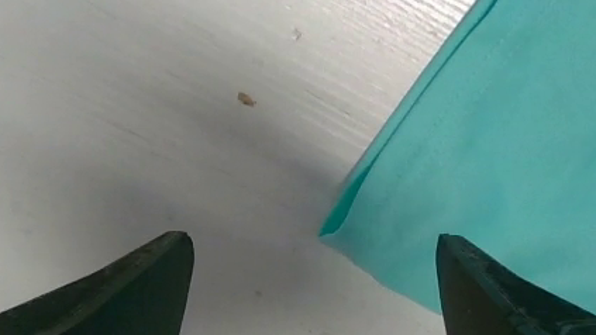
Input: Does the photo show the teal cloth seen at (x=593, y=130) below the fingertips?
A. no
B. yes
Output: A.
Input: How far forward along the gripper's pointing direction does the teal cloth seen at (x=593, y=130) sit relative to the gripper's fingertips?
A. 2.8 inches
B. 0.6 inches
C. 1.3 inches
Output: A.
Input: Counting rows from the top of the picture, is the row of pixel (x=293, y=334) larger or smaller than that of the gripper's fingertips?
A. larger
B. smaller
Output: A.
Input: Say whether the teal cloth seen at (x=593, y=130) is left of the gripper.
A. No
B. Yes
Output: A.
